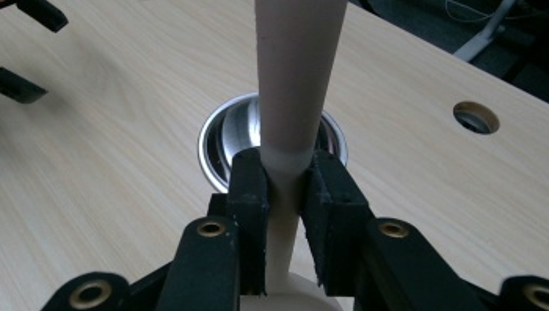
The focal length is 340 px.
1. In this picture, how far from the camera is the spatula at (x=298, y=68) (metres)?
I'd estimate 0.063 m.
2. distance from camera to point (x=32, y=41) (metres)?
Somewhere near 0.409 m.
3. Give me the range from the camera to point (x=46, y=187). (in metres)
The camera is 0.299 m from point (x=46, y=187).
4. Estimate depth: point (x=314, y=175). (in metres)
That's 0.089 m.
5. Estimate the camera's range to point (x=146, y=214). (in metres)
Point (x=146, y=214) sits about 0.293 m away.
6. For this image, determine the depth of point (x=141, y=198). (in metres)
0.301 m or so.
